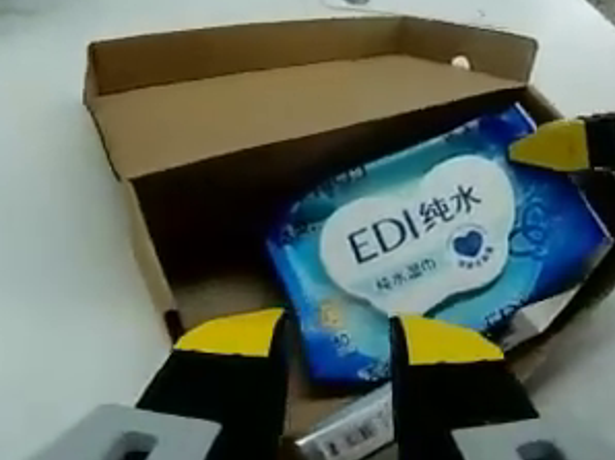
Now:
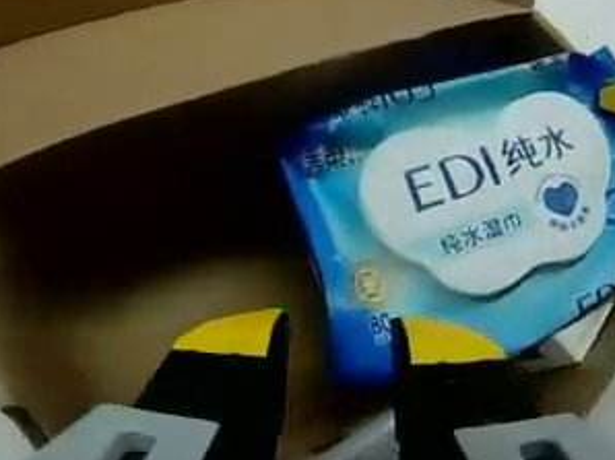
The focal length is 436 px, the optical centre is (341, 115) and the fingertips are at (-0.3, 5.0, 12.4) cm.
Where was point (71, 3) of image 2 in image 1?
[170, 65]
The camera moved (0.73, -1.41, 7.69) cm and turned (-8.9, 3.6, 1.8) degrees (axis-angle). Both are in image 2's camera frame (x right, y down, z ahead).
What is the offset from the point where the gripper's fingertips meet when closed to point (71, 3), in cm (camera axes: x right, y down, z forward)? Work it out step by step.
Same point in image 1: (170, 65)
Lens distortion: too large to triangulate
Depth ≈ 20.9 cm
Right of the camera ≈ -15.5 cm
Down from the camera ≈ -6.5 cm
From the fingertips = (right, down, depth) - fingertips = (-15.5, -6.5, 20.9) - (-0.3, 5.0, 12.4) = (-15.2, -11.5, 8.5) cm
Would the fingertips close on that exact spot? no
